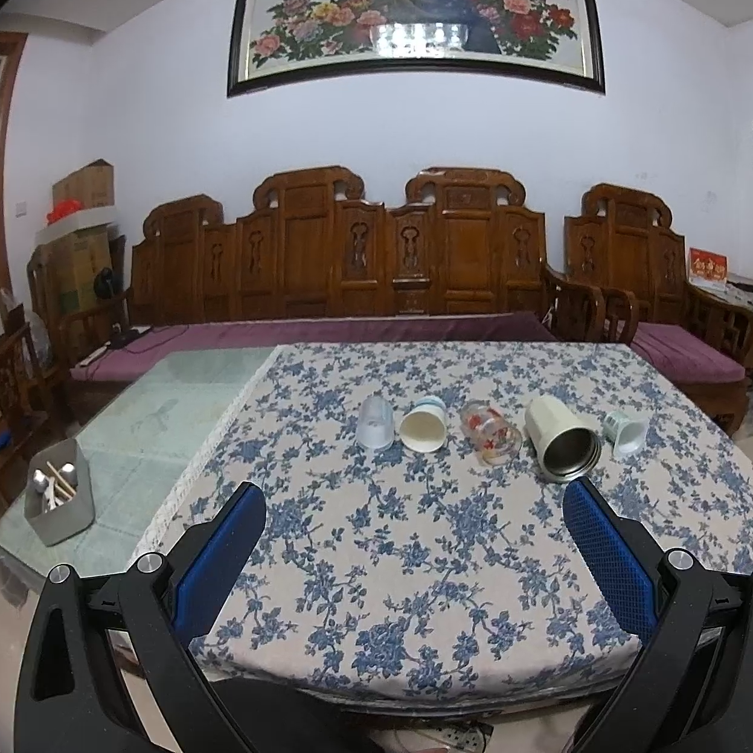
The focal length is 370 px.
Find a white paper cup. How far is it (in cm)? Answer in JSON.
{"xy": [424, 424], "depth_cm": 55.2}
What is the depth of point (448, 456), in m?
0.55
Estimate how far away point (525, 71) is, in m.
1.22
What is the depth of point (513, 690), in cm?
24.7
